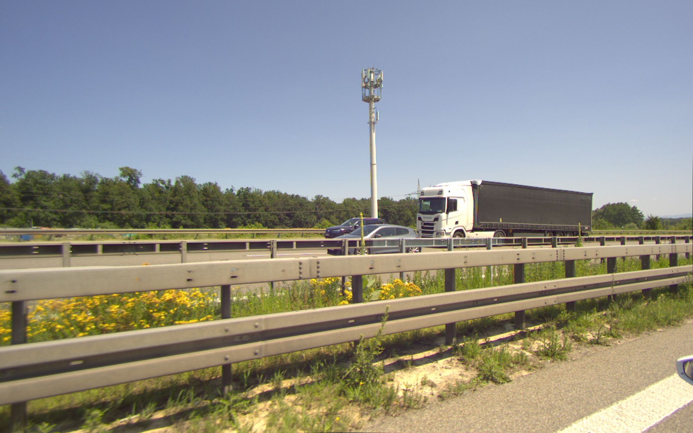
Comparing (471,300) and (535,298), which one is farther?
(535,298)

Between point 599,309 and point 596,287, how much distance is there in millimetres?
938

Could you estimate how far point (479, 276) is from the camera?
661 cm

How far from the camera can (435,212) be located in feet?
75.2

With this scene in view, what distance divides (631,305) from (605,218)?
7281 cm

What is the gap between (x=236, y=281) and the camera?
2.86 m

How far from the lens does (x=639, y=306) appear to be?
218 inches

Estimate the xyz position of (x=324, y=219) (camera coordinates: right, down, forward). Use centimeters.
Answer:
(-258, 0, 3754)

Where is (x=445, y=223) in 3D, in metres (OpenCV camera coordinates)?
(6.05, 0.28, 22.20)

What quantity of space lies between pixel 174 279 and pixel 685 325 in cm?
680

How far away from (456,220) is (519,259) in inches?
684

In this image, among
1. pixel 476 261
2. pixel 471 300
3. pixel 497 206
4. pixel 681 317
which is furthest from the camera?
pixel 497 206

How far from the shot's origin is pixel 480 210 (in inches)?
887

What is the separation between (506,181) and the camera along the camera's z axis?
2364cm

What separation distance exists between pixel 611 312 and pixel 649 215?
85667mm

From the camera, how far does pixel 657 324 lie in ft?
17.3

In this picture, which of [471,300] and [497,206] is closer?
[471,300]

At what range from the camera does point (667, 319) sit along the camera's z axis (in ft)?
17.6

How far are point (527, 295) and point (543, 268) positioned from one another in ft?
13.1

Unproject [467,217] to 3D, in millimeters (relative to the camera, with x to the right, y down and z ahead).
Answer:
(7272, -123, 21912)

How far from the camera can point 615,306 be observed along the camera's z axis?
589cm

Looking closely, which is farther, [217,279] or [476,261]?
[476,261]

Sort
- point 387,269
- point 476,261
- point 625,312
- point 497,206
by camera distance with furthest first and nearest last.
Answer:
1. point 497,206
2. point 625,312
3. point 476,261
4. point 387,269
